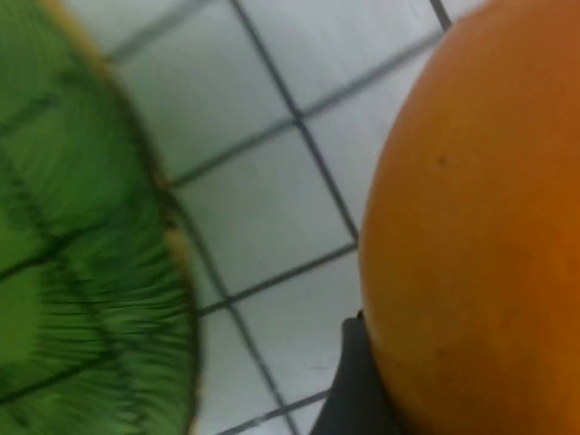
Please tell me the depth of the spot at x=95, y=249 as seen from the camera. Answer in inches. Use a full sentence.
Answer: The camera sees the spot at x=95, y=249 at a depth of 7.7 in.
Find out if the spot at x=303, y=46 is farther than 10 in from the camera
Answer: No
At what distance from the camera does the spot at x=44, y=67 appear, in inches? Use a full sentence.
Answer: Seen from the camera, the spot at x=44, y=67 lies at a depth of 7.3 in.
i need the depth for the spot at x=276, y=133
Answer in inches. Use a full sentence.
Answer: The spot at x=276, y=133 has a depth from the camera of 6.9 in.
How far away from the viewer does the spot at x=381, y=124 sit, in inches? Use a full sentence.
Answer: The spot at x=381, y=124 appears at a camera distance of 6.6 in.
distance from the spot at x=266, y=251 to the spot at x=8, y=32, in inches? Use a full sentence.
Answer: As the crow flies, the spot at x=266, y=251 to the spot at x=8, y=32 is 4.4 in.
